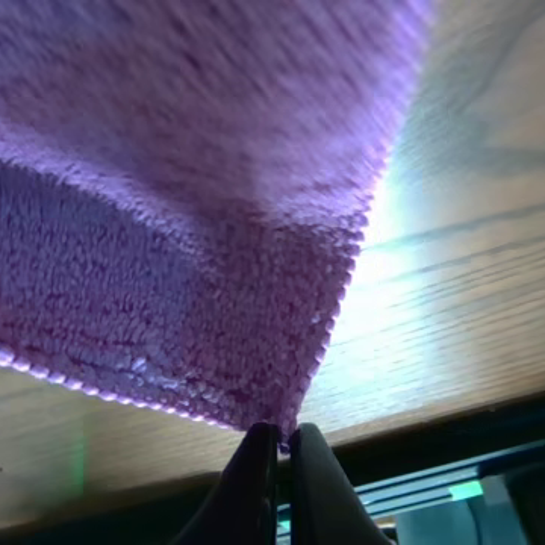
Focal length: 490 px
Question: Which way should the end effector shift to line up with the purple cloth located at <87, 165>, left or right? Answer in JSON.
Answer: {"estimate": "left"}

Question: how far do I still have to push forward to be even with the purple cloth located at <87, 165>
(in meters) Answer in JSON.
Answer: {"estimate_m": 0.040}

